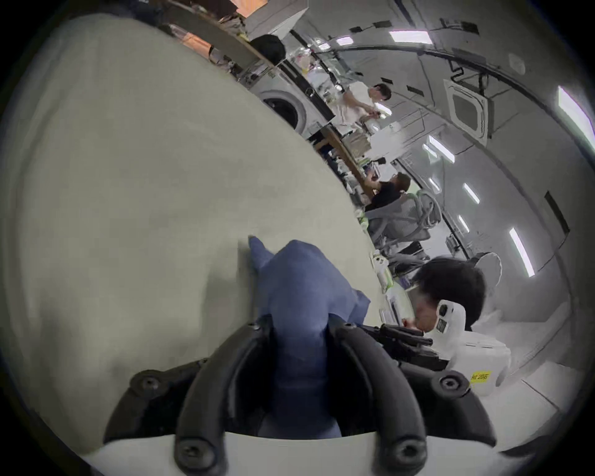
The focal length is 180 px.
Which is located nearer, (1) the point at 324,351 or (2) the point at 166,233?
(1) the point at 324,351

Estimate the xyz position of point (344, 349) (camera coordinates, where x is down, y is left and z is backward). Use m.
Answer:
(0.046, -0.019, -0.062)

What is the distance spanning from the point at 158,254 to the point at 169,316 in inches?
1.59

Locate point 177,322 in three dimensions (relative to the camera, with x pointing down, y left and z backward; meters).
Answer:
(0.051, 0.073, -0.084)

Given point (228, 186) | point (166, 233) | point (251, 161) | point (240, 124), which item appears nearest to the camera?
point (166, 233)

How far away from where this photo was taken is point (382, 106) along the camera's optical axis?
18.057ft

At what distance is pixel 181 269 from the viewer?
103mm

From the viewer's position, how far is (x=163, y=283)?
8.8 centimetres

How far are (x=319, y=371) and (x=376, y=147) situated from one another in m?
7.08

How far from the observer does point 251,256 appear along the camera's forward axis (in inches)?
6.45

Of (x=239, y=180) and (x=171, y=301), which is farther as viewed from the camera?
(x=239, y=180)

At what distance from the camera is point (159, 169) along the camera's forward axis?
0.12 metres

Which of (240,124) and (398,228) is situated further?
(398,228)

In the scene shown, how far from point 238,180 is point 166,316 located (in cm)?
17.8

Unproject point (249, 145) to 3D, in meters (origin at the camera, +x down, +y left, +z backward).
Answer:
(-0.172, 0.089, -0.290)

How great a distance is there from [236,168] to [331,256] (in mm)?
232

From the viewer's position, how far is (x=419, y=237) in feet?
4.11

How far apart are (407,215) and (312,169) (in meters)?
0.97

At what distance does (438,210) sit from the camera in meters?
1.06

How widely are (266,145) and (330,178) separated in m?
0.57

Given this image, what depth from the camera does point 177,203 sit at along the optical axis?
123 mm

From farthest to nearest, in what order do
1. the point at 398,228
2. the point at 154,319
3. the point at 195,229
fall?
the point at 398,228, the point at 195,229, the point at 154,319

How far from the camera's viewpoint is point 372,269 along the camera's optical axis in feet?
2.01
